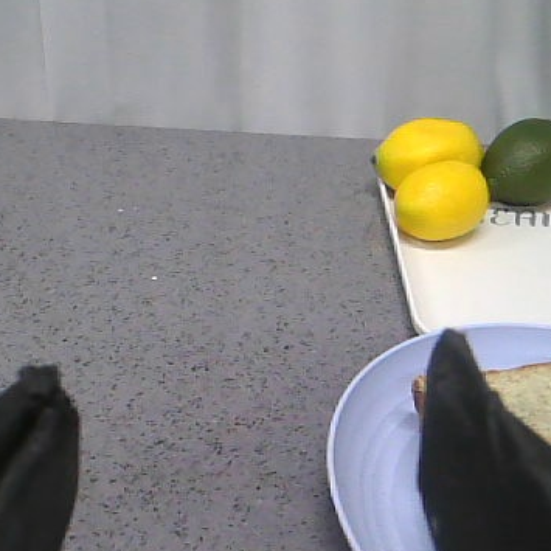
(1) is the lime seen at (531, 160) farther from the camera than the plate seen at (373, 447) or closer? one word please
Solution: Farther.
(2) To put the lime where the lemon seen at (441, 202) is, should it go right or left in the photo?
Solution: Left.
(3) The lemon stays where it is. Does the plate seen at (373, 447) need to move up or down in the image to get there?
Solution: Up.
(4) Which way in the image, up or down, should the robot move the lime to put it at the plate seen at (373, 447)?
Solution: Down.
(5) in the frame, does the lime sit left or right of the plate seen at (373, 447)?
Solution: Right.
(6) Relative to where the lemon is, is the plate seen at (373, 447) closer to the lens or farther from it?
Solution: Closer.
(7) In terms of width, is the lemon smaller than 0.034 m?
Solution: No.
